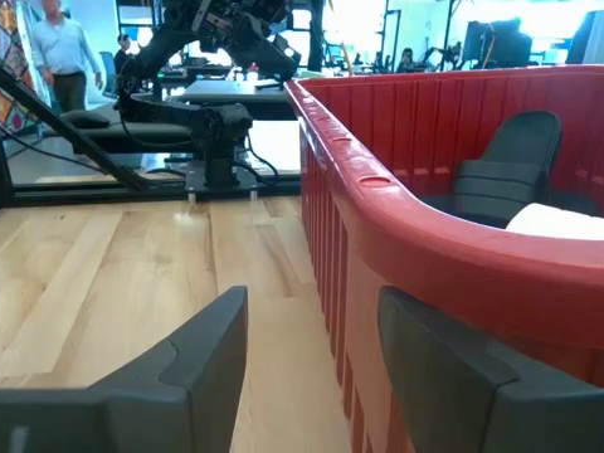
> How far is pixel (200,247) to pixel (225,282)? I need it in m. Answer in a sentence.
Between pixel (200,247) and pixel (225,282), the distance is 0.100 m.
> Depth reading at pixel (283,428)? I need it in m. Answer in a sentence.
Pixel (283,428) is at a depth of 0.283 m.
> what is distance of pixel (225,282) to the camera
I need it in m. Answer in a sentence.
The camera is separated from pixel (225,282) by 0.459 m.
